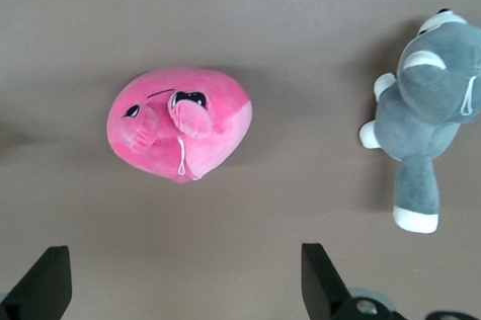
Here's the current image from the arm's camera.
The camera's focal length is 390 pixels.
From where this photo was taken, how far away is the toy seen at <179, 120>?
roughly 41 cm

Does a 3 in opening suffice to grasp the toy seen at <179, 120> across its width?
nope

